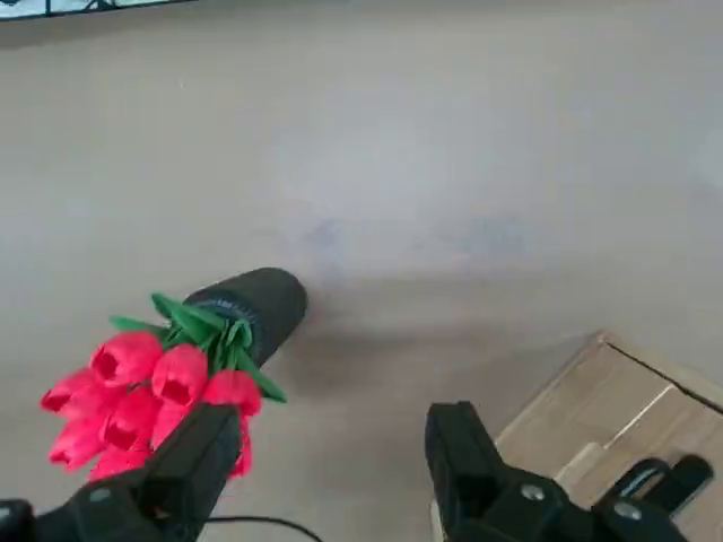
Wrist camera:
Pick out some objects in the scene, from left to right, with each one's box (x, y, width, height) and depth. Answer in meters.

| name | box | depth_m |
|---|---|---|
| pink tulip bouquet | [41, 294, 245, 186] | 0.290 |
| black vase | [184, 268, 123, 100] | 0.452 |
| wooden box | [497, 333, 226, 209] | 0.452 |

